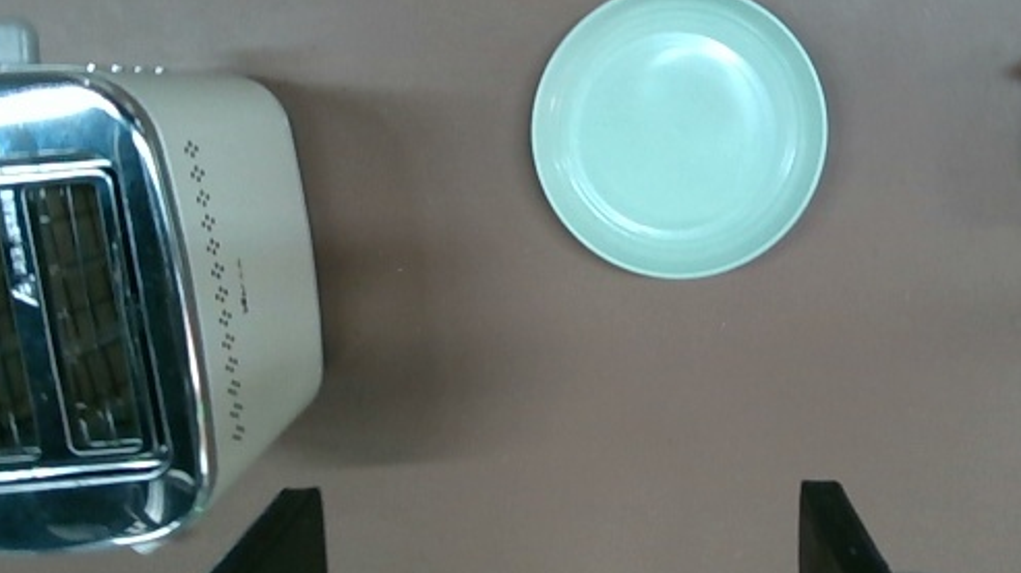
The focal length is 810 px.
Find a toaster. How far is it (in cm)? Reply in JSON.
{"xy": [135, 319], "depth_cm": 40.1}
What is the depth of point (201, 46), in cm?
55.7
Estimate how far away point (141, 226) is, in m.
0.392
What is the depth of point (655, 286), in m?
0.581
